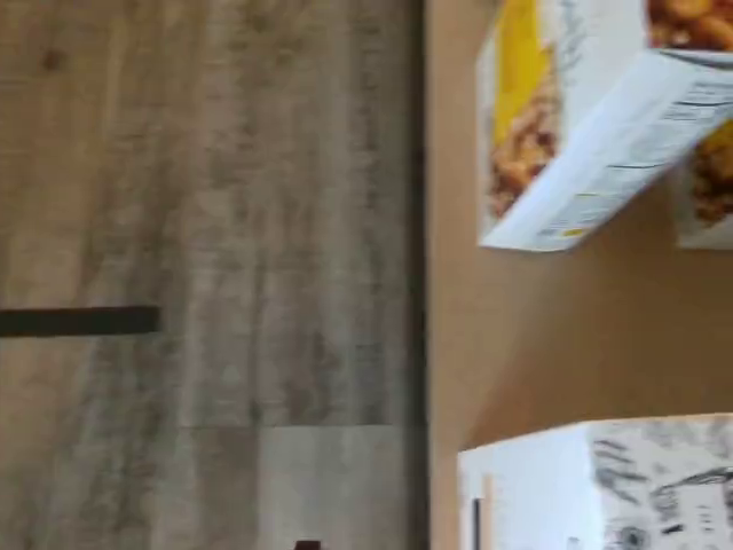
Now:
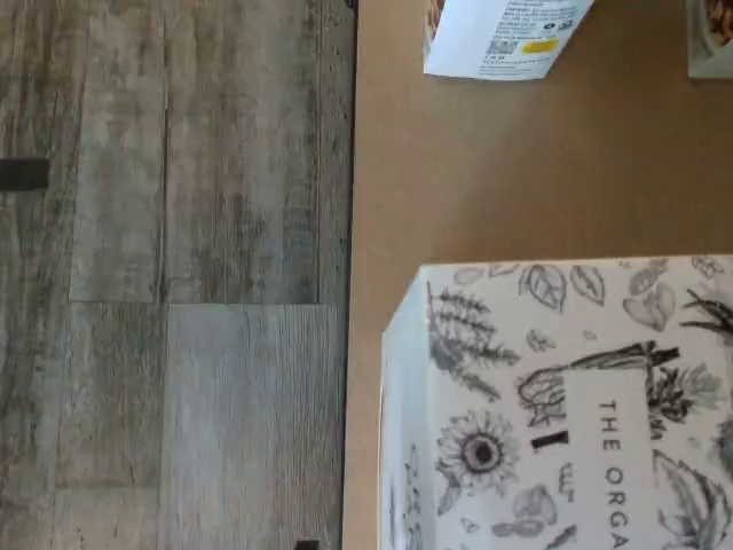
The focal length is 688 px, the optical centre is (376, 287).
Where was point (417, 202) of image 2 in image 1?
[480, 346]
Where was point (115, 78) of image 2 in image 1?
[217, 240]
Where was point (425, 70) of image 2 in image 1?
[480, 243]
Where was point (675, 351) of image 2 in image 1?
out of view
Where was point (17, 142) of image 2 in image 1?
[133, 292]
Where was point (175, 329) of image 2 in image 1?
[267, 450]
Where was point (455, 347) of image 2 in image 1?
[609, 473]
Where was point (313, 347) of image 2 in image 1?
[382, 464]
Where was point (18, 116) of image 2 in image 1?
[135, 270]
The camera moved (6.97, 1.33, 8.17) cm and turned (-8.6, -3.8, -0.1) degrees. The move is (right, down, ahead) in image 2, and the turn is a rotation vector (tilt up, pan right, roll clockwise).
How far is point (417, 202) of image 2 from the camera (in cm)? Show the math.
Match in image 1: (480, 346)
Lens distortion: small
Corrected for the turn = (480, 346) rotated by (8.6, 3.8, 0.1) degrees = (527, 243)
Disparity in x = 527 - 417 = 110 px
Pixels from centre = 527 - 376 = 151 px
Depth = (focal length × move right - pixels from centre × move ahead) / disparity = (688 × 6.97 - 151 × 8.17) / 110 = (4795.36 - 1233.67) / 110 = 3561.69 / 110 = 32.4 cm
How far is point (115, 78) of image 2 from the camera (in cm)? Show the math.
Match in image 1: (217, 240)
Lens distortion: small
Corrected for the turn = (217, 240) rotated by (8.6, 3.8, 0.1) degrees = (262, 135)
Disparity in x = 262 - 115 = 147 px
Pixels from centre = 262 - 376 = -114 px
Depth = (focal length × move right - pixels from centre × move ahead) / disparity = (688 × 6.97 - (-114) × 8.17) / 147 = (4795.36 - (-931.38)) / 147 = 5726.74 / 147 = 39.0 cm
